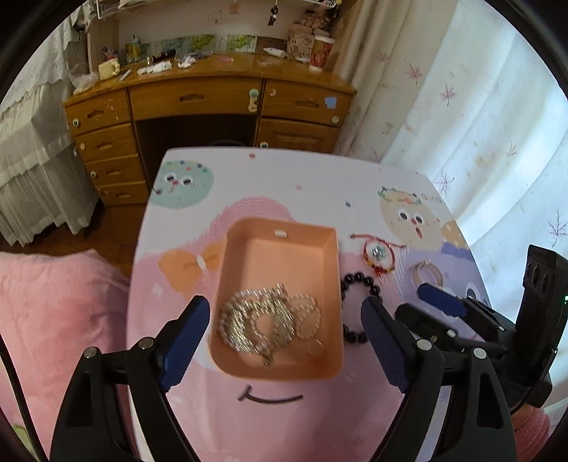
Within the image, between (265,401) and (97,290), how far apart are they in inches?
16.07

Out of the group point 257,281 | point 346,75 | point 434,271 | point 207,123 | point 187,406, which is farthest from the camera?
point 207,123

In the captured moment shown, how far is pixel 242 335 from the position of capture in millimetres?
218

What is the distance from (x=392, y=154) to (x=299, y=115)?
1.265 feet

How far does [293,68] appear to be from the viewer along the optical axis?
680mm

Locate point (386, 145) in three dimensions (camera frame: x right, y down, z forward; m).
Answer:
(0.319, -0.296, 0.574)

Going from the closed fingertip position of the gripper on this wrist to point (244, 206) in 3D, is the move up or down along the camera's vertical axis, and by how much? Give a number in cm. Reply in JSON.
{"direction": "up", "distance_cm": 8.7}

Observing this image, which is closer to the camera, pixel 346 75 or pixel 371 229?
pixel 371 229

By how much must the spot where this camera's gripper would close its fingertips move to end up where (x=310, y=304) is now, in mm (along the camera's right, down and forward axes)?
(34, 43, 126)

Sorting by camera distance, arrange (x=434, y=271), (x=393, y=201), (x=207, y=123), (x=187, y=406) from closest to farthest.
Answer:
(x=187, y=406) < (x=434, y=271) < (x=393, y=201) < (x=207, y=123)

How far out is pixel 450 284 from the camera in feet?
1.05

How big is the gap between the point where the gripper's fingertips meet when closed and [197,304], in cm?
5.3

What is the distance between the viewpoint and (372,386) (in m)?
0.21

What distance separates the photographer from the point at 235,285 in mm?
249

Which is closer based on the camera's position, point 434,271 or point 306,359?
point 306,359

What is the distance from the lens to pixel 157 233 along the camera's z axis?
0.27 meters

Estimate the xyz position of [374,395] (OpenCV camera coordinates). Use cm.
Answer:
(11.4, 19.1, 20.4)

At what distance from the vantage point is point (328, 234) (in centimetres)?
27.4

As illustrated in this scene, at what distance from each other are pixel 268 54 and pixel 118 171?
94.2 centimetres

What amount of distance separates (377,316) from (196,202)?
0.976 ft

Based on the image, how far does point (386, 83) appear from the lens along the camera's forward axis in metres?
0.51

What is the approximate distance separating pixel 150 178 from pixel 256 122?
57.2cm

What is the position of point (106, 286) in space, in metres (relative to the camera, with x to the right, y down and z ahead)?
(-0.388, 0.101, 0.358)

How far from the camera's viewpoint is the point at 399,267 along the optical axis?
31.7 cm

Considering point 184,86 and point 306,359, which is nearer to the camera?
point 306,359

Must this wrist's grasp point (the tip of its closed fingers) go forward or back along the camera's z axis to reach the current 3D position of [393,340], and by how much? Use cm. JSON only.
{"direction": "back", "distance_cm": 5.8}

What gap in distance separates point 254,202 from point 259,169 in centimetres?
8.2
